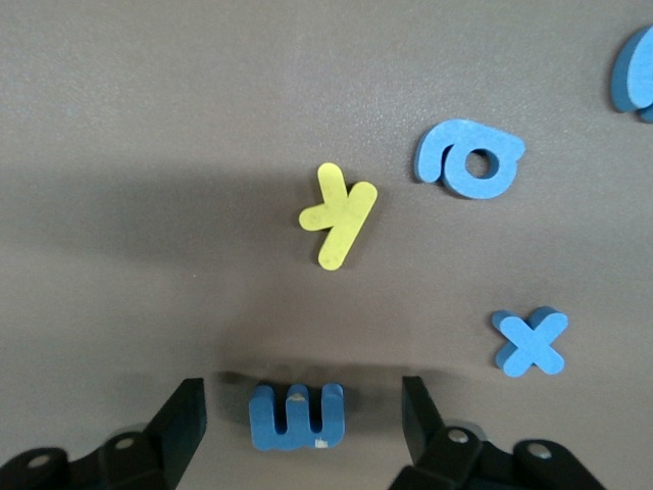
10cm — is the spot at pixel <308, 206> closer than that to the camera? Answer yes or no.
No.

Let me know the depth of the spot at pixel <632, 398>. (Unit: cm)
The spot at pixel <632, 398> sits about 15.3cm away.

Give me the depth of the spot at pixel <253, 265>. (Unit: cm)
The camera is 14.7cm from the spot at pixel <253, 265>.

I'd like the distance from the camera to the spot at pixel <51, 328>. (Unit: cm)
Close to 15.4cm.

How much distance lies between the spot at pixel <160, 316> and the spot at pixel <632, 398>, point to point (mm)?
Just about 186mm.

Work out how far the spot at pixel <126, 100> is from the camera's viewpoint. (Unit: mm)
Maybe 137mm.

